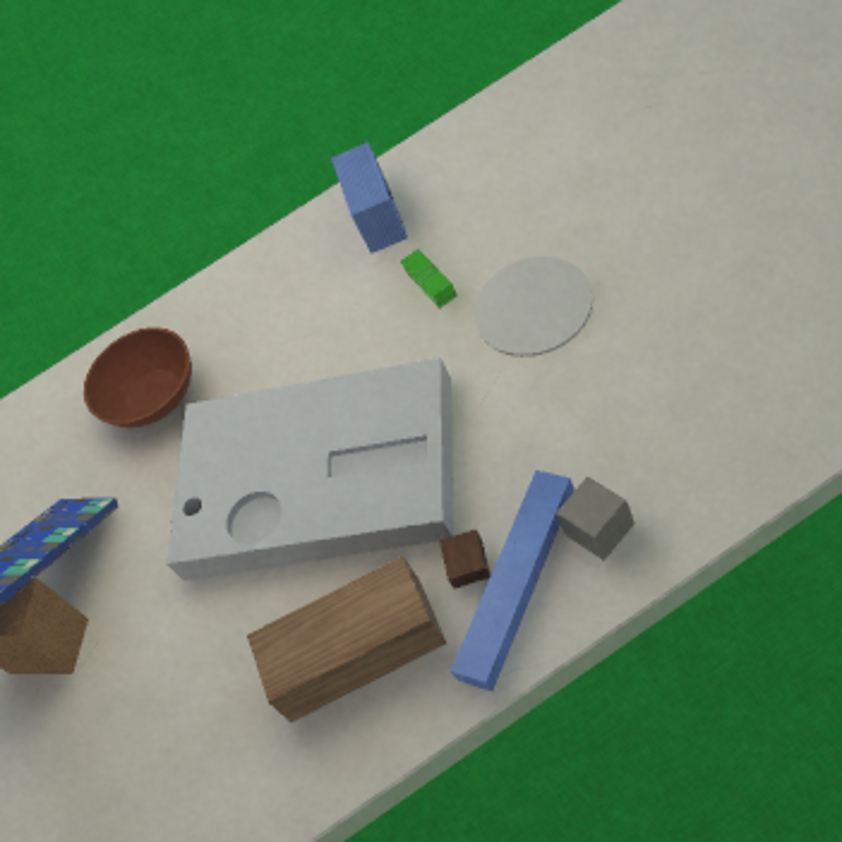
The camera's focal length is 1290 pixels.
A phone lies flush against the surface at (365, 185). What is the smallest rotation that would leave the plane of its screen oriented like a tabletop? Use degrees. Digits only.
1

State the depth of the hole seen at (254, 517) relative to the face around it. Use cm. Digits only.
0.9

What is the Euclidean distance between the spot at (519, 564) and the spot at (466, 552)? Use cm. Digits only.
4.2

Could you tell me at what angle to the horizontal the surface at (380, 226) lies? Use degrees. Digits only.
90

